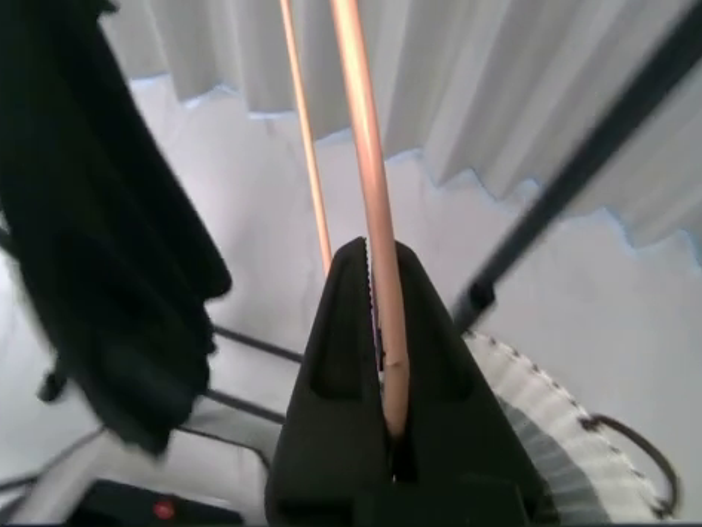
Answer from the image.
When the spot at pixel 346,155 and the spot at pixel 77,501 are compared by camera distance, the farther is the spot at pixel 346,155.
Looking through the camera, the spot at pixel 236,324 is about 116.0 centimeters away.
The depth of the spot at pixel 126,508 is 75.7 centimeters.
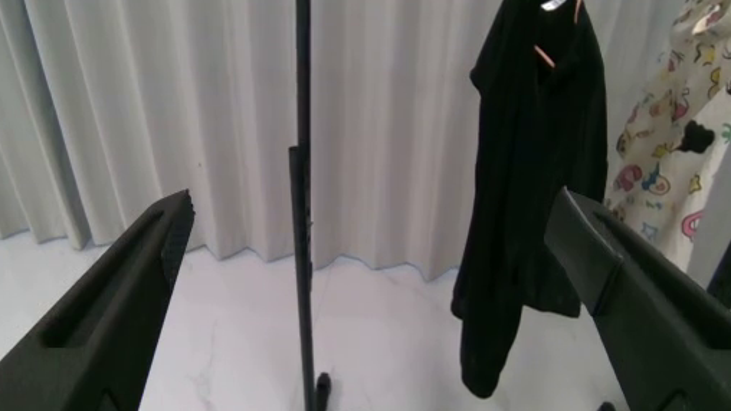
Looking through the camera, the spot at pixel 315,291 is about 158.8 centimeters away.
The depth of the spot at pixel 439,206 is 155.4 centimeters.
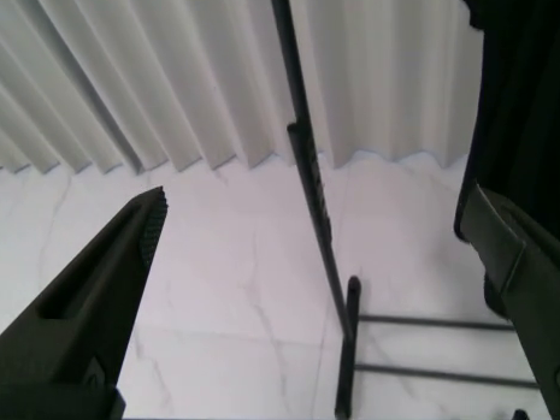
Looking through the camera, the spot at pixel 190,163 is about 172.3 centimeters away.
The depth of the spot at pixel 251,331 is 118.0 centimeters.
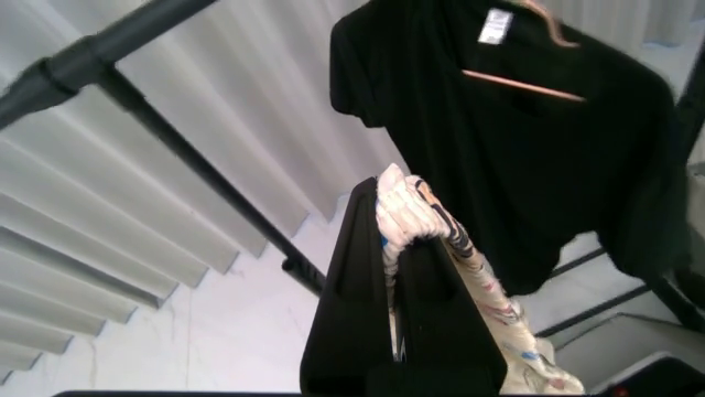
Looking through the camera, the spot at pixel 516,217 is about 56.6 centimeters away.
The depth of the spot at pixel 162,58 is 98.3 centimeters.
